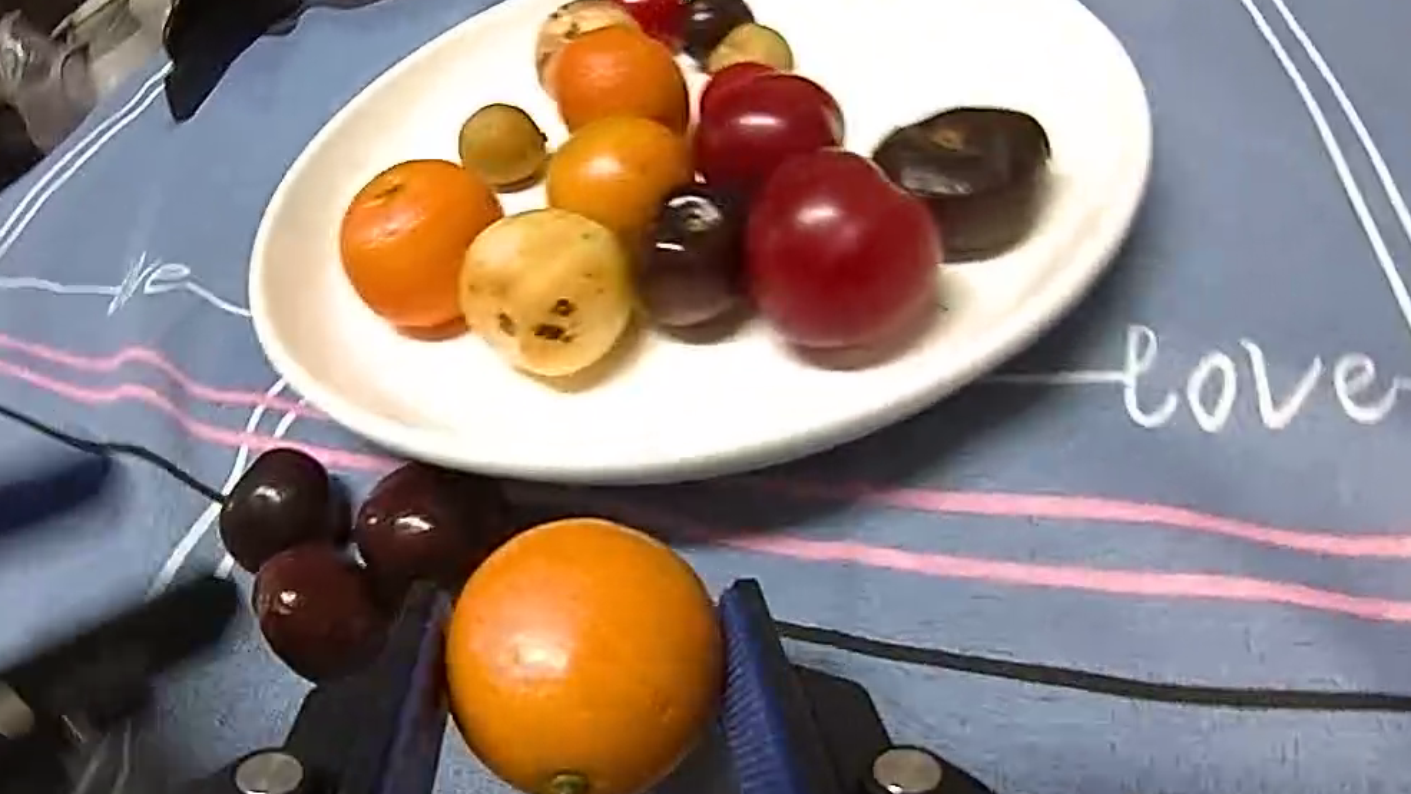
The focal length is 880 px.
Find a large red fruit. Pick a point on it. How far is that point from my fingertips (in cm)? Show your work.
Where the fingertips would meet: at (599, 627), depth ≈ 12.9 cm
Large red fruit: at (845, 252), depth ≈ 16.6 cm
Ahead = object depth - fingertip depth = 16.6 - 12.9 = 3.7 cm
Right of the fingertips ≈ 4.8 cm
Down from the fingertips ≈ -6.2 cm
Distance = sqrt(ahead^2 + right^2 + down^2) = sqrt(3.7^2 + 4.8^2 + (-6.2)^2) = 8.7 cm
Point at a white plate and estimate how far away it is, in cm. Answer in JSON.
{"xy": [908, 26], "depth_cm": 26.2}
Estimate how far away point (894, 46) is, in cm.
26.2
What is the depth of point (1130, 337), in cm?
16.8
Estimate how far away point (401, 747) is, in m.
0.085
